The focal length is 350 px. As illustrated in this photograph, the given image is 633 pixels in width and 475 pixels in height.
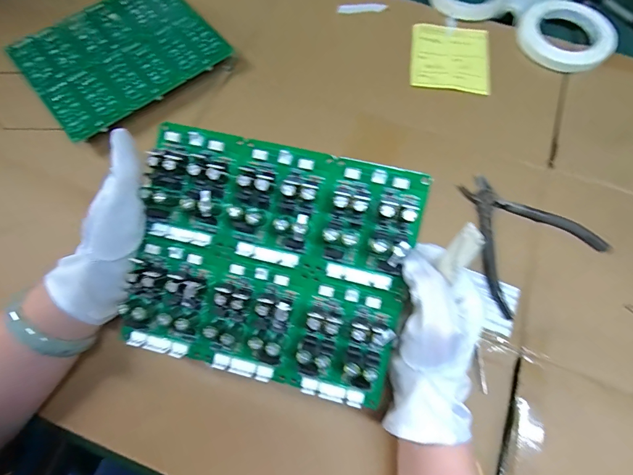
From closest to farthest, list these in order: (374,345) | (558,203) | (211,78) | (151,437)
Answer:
(374,345) < (151,437) < (558,203) < (211,78)

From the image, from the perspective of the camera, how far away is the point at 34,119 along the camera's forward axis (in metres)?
0.386

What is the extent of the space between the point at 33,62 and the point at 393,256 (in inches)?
18.32

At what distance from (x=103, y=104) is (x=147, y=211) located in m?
0.203

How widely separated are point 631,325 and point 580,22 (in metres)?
0.392

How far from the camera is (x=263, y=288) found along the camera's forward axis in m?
0.269

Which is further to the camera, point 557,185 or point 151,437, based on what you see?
point 557,185

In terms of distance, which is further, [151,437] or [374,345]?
[151,437]

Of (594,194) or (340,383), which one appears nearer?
(340,383)

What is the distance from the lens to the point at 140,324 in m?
0.281

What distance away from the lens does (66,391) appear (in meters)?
0.310

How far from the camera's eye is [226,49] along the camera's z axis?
1.418 feet

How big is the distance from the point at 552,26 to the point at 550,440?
0.505 metres

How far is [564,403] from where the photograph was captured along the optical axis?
1.012ft

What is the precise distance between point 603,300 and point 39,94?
2.054ft

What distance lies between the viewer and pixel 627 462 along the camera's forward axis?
0.289 m

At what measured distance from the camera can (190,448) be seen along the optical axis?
312 millimetres

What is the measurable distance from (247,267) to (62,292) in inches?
5.41

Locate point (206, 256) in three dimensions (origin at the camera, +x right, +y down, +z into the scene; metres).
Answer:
(-0.087, 0.015, 0.276)

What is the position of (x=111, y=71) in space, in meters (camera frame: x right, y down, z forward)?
(-0.236, -0.191, 0.404)

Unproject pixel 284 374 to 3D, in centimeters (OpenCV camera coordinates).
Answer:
(-2.5, 10.5, 27.0)

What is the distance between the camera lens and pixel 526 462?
0.972ft

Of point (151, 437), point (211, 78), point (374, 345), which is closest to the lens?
point (374, 345)
